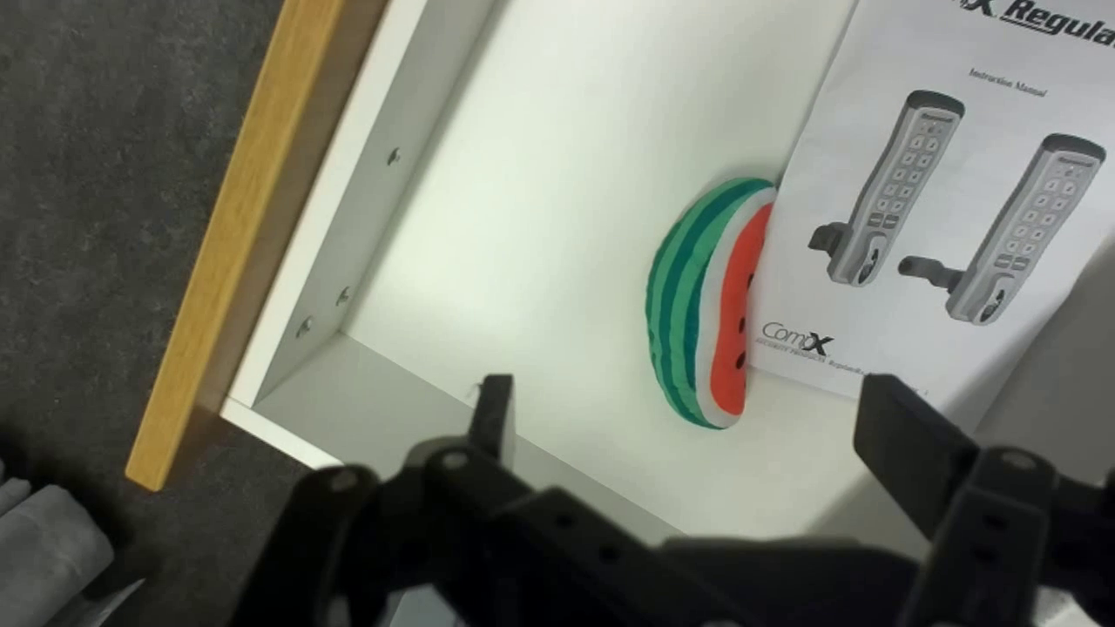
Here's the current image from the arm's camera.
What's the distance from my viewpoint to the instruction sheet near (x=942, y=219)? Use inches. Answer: 12.1in.
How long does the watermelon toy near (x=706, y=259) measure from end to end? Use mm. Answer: 121mm.
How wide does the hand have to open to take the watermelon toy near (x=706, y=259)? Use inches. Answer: 1.8in.
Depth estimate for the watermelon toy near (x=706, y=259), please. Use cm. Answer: 28.5cm.
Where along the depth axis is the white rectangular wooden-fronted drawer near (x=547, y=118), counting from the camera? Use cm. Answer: 32.1cm.
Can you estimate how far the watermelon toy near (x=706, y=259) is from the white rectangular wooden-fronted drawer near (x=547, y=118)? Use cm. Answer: 10.9cm.
